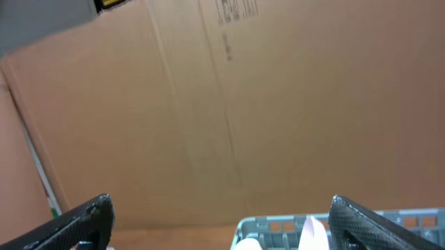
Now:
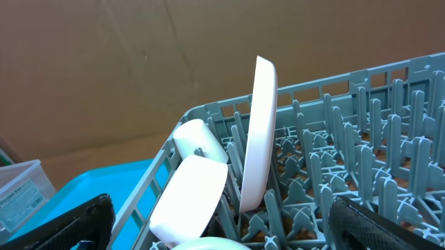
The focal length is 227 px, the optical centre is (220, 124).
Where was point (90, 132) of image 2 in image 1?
[145, 215]
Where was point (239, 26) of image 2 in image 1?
[285, 150]
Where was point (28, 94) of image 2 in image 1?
[104, 178]
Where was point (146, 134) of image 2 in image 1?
[194, 224]
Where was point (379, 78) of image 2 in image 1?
[411, 221]
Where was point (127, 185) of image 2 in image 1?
out of view
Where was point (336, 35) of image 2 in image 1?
[368, 165]
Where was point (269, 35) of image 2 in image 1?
[310, 160]
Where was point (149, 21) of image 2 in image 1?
[213, 139]
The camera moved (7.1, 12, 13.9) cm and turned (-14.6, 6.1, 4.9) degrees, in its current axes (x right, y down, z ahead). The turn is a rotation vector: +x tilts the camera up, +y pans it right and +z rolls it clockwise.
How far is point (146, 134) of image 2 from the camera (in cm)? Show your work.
Match in image 1: (194, 224)
Lens distortion: small
With the camera's turn undone = (194, 224) rotated by (14.6, -6.1, -4.9) degrees = (178, 164)
Disparity in x = 178 - 146 = 32 px
Pixels from centre = 178 - 220 = -42 px
Depth = (focal length · move right - pixels from centre · move ahead) / disparity = (227 · 7.1 - (-42) · 13.9) / 32 = (1611.7 - (-583.8)) / 32 = 2195.5 / 32 = 68.6 cm
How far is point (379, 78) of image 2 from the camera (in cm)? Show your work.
Match in image 1: (411, 221)
Lens distortion: small
With the camera's turn undone = (411, 221) rotated by (14.6, -6.1, -4.9) degrees = (368, 140)
Disparity in y = 140 - 78 = 62 px
Pixels from centre = 140 - 124 = 16 px
Depth = (focal length · move down - pixels from centre · move ahead) / disparity = (227 · 12 - 16 · 13.9) / 62 = (2724 - 222.4) / 62 = 2501.6 / 62 = 40.3 cm
